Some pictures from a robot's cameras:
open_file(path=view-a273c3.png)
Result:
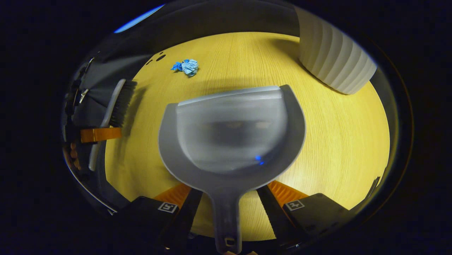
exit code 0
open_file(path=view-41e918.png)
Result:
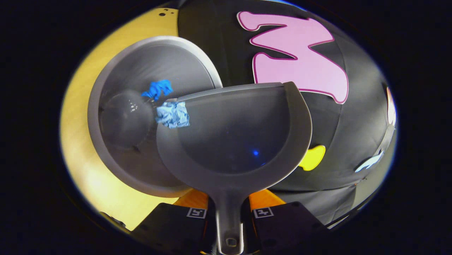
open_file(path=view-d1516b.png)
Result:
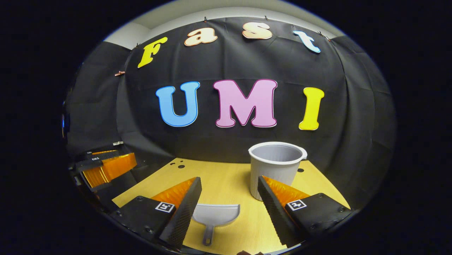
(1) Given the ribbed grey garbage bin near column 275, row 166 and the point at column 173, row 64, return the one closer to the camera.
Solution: The ribbed grey garbage bin near column 275, row 166.
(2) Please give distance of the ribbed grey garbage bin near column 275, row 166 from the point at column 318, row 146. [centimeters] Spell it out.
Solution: Fifty-six centimetres.
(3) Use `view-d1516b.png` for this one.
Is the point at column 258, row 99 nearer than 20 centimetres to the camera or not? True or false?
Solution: False.
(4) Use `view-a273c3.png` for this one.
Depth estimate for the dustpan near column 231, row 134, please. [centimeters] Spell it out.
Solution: Fifteen centimetres.
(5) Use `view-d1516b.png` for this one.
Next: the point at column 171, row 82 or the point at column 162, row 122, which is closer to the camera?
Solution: The point at column 171, row 82.
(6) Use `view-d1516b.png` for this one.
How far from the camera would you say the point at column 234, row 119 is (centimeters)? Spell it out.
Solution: Sixty-two centimetres.
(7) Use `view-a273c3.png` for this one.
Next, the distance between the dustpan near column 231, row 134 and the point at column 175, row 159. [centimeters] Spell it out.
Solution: Nine centimetres.
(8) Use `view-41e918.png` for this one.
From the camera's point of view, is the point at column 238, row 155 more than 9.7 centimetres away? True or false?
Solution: True.
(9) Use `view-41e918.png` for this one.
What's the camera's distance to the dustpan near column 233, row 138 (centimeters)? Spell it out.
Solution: Seventeen centimetres.
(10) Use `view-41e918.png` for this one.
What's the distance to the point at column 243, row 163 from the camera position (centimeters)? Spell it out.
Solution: Sixteen centimetres.
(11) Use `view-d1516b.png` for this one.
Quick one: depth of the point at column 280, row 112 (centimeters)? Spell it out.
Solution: Fifty-seven centimetres.
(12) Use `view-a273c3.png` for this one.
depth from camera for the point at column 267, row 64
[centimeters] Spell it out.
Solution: Nineteen centimetres.
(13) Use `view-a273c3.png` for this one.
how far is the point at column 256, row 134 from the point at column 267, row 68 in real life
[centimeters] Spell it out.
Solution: Seventeen centimetres.
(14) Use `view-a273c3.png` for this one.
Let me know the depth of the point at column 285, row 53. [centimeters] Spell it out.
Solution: Twenty centimetres.
